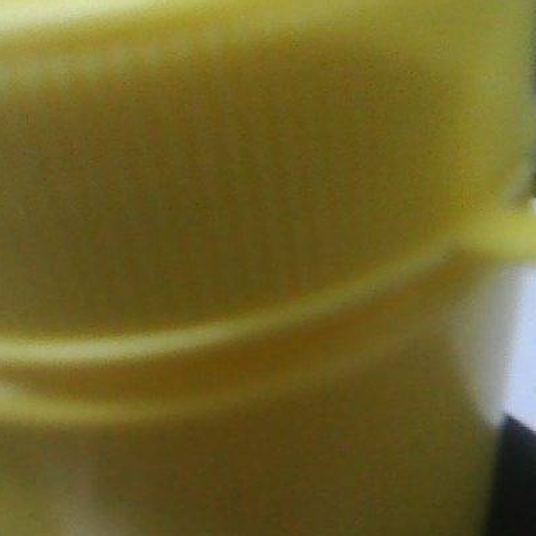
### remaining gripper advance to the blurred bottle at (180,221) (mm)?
About 89 mm

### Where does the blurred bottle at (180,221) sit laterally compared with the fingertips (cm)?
1.0 cm left

